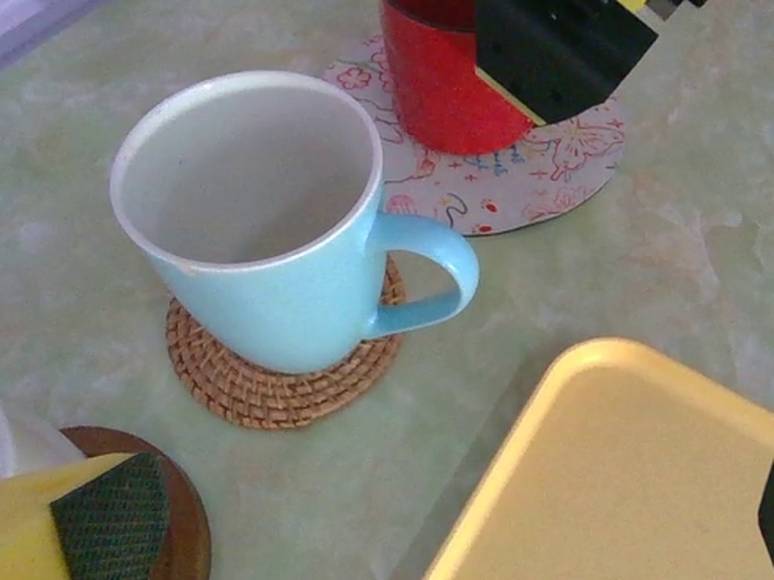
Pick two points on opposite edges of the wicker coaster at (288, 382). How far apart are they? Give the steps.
Physical span ≈ 8.8 cm
Edges: (170, 356), (367, 388)
Apparent span = √((367 - 170)² + (388 - 356)²) = 200 px
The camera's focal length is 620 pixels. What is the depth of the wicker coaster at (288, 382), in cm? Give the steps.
Depth = focal length · physical span / apparent span = 620 · 8.8 / 200 = 27.3 cm
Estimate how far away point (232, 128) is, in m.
0.22
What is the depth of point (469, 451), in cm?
25.4
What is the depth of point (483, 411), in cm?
26.3
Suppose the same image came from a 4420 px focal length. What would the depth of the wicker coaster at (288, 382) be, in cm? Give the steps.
Depth = focal length · physical span / apparent span = 4420 · 8.8 / 200 = 194.5 cm
